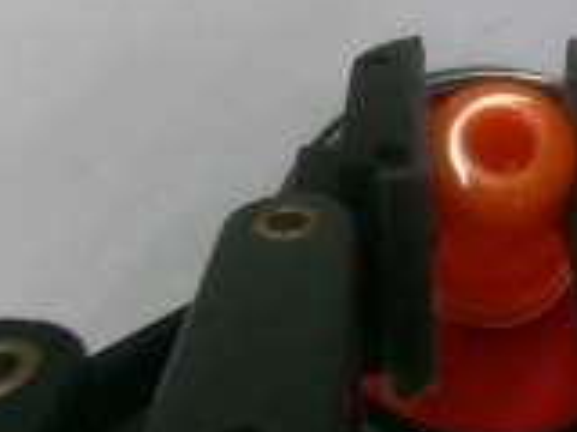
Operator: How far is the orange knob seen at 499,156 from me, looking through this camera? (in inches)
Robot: 3.8in
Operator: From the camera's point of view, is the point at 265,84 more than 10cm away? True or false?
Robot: True
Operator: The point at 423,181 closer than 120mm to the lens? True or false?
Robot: True
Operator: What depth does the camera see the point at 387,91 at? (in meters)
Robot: 0.088m
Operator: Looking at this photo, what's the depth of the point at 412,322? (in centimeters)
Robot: 7.8cm
